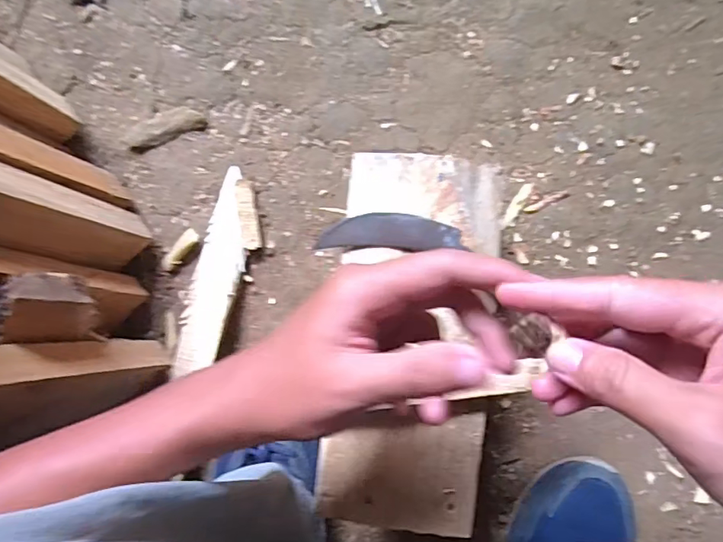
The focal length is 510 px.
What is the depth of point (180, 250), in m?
0.514
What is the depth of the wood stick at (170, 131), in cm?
51.4
